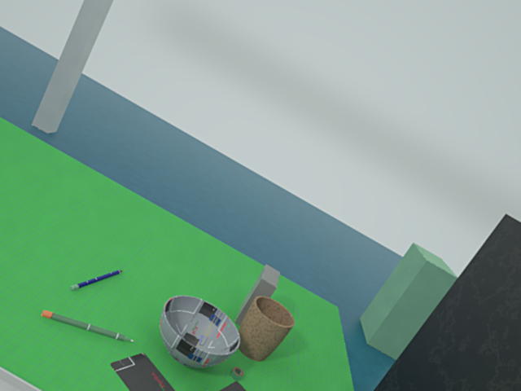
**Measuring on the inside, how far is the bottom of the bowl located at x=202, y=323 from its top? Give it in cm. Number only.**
5.1

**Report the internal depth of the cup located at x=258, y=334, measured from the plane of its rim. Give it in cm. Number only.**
7.2

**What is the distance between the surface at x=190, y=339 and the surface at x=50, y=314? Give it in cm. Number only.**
19.1

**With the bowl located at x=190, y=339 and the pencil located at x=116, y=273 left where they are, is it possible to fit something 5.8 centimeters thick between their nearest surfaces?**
Yep.

